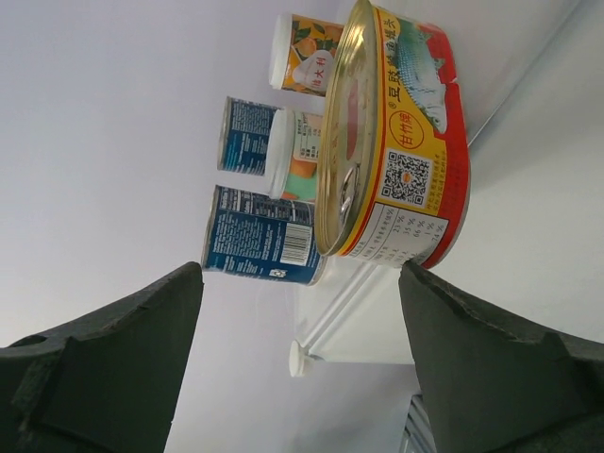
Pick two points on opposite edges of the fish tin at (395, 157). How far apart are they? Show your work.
Actual span ≈ 10.1 cm
Edge pixels: (384, 264), (410, 20)
Span in pixels = √((410 - 384)² + (264 - 20)²) = 245 px
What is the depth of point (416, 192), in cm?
12.8
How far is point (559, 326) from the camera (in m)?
0.324
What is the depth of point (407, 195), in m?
0.128
